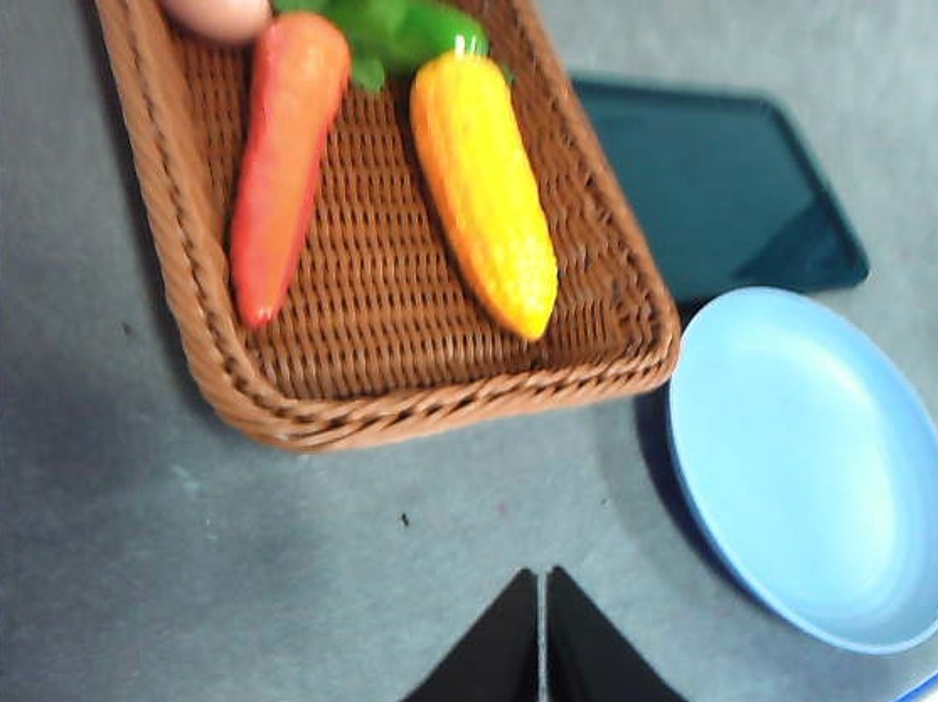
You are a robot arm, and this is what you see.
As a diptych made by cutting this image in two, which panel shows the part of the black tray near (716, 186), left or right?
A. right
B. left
A
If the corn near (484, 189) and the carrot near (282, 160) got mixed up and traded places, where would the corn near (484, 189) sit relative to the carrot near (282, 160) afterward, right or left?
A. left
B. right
A
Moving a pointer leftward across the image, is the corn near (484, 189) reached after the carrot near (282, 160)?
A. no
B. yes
A
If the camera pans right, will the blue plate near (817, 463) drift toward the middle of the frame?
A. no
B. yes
B
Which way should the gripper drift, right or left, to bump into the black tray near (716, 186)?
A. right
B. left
A
